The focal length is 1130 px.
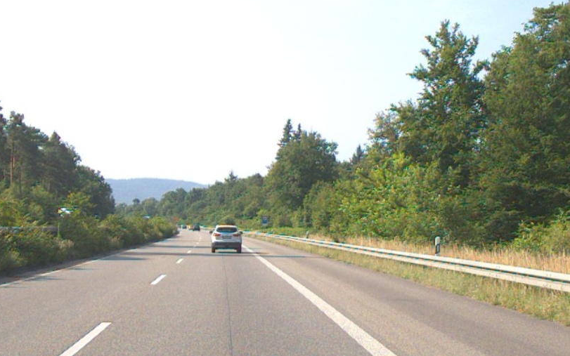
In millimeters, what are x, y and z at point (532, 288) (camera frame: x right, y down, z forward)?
(4774, 2043, 21946)

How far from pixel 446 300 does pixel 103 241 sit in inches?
1542

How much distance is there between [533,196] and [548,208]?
6.84 feet

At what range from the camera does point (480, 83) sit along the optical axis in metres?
78.7

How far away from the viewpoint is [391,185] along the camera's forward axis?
6504cm

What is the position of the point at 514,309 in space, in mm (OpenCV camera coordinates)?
(4578, 2496, 22617)

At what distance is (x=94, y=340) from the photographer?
50.1ft

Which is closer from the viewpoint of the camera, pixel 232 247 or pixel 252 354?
pixel 252 354

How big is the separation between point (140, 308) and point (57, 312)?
5.80 ft

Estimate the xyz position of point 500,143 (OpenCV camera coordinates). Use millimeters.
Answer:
(13969, -2103, 74182)

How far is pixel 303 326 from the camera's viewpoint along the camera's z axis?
59.8ft

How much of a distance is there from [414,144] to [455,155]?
5.72 m

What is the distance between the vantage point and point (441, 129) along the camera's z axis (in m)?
76.7

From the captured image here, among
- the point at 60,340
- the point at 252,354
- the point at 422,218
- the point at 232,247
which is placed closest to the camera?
the point at 252,354

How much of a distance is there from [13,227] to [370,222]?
28728mm

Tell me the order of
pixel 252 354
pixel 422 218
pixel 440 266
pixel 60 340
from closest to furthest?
pixel 252 354, pixel 60 340, pixel 440 266, pixel 422 218

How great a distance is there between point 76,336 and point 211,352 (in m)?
2.81

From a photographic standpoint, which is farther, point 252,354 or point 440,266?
point 440,266

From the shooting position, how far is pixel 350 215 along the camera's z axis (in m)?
71.9

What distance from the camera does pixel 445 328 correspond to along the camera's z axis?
59.3ft

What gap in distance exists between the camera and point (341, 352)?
1438cm

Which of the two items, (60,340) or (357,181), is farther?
(357,181)

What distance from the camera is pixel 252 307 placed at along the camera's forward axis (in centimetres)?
2212
